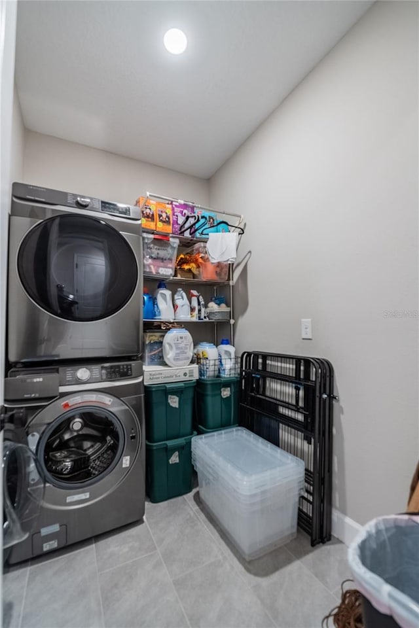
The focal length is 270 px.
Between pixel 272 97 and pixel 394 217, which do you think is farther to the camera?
pixel 272 97

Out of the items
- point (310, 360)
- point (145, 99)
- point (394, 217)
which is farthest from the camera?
point (145, 99)

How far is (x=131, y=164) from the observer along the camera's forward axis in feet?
8.02

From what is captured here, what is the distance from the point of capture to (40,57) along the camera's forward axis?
1.54 meters

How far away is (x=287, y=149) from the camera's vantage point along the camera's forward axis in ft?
6.03

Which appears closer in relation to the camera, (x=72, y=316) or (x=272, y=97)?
(x=72, y=316)

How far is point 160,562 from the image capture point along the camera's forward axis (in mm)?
1299

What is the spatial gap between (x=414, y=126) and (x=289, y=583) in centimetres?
208

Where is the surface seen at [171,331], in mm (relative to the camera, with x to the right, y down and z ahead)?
(-279, 131, 1945)

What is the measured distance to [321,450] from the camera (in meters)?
1.43

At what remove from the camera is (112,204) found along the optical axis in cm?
159

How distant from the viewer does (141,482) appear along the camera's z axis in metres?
1.54

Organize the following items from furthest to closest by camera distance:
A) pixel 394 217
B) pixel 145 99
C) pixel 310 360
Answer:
pixel 145 99
pixel 310 360
pixel 394 217

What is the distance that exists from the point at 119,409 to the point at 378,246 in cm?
159

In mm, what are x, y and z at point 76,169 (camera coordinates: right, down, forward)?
(-1107, -1204, 2217)

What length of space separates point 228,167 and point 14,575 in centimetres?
308

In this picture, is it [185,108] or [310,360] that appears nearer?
[310,360]

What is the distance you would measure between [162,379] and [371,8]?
2.29m

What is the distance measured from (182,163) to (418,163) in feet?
6.49

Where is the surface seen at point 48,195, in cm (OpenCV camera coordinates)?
(-85, -63, 141)

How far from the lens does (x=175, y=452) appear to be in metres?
1.77

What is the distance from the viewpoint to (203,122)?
2.04 m

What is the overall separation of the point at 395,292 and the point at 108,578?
186 centimetres
